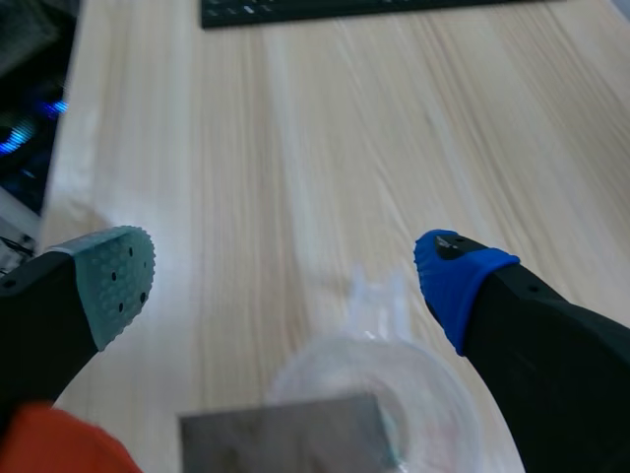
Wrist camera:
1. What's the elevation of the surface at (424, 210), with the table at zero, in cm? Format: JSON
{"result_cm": 0.0}
